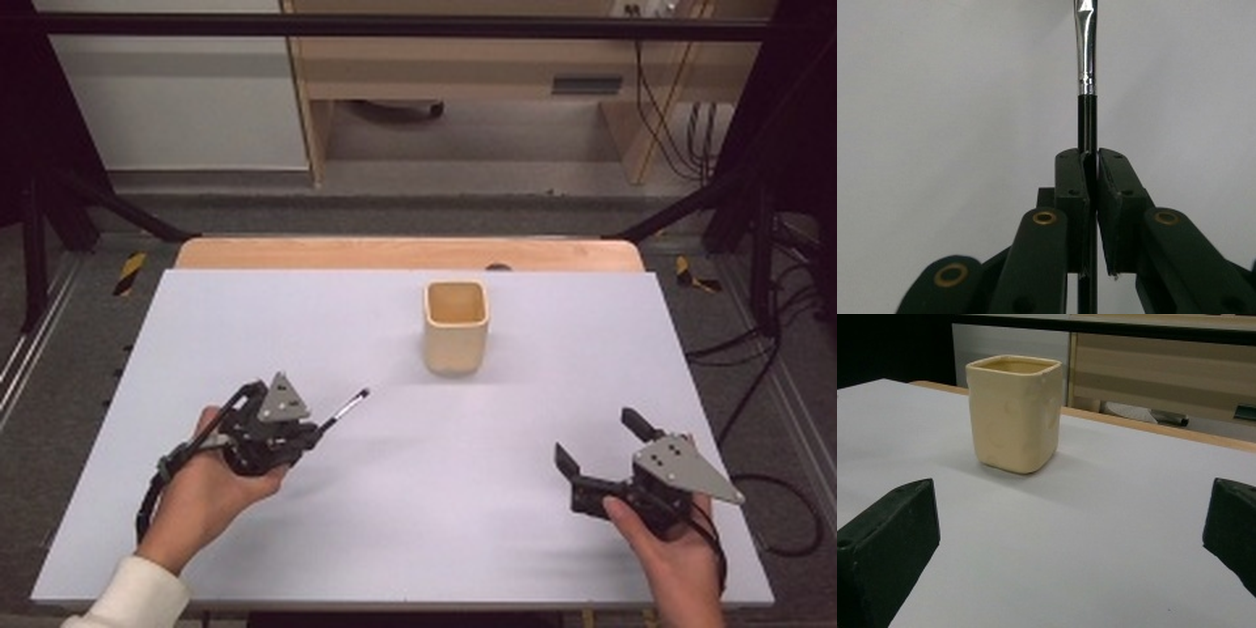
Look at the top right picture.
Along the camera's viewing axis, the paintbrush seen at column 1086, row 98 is 4 inches out.
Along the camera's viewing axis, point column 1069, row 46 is 8 inches out.
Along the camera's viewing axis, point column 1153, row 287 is 3 inches out.
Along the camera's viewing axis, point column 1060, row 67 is 8 inches out.
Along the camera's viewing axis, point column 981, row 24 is 9 inches out.
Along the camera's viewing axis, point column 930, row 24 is 10 inches out.
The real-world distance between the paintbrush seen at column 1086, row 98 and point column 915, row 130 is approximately 6 inches.
